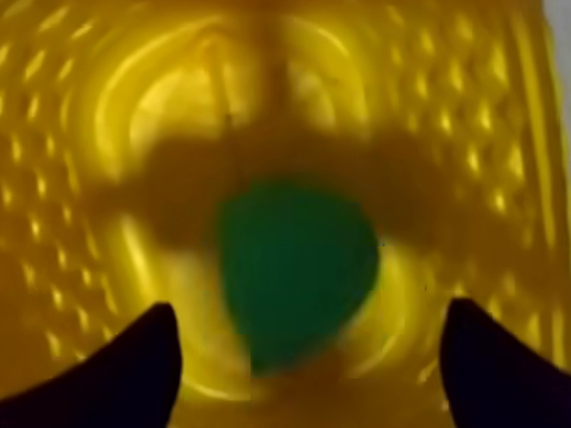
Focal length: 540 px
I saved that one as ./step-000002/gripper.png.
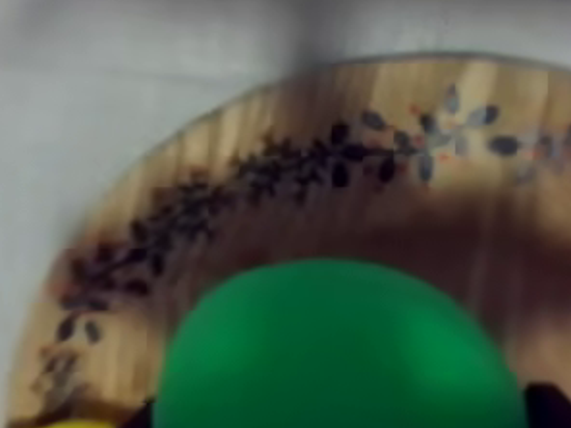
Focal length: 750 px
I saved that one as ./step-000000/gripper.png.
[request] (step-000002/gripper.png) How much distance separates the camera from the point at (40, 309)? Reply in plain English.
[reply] The estimated depth of the point at (40, 309) from the camera is 16.9 cm.
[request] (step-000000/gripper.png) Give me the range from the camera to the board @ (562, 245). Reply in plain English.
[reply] The z-distance from the camera to the board @ (562, 245) is 20.9 cm.
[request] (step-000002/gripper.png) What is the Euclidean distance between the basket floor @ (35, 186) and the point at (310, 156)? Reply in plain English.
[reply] The basket floor @ (35, 186) and the point at (310, 156) sit about 11.6 cm from each other.
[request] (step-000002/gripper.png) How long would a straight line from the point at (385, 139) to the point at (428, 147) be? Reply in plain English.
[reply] Straight-line distance, the point at (385, 139) to the point at (428, 147): 2.1 cm.
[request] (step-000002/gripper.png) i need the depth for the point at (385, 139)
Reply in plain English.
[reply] The camera is separated from the point at (385, 139) by 22.7 cm.
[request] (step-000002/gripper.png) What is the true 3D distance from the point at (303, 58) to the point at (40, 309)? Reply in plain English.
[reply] The Euclidean distance from the point at (303, 58) to the point at (40, 309) measures 14.6 cm.
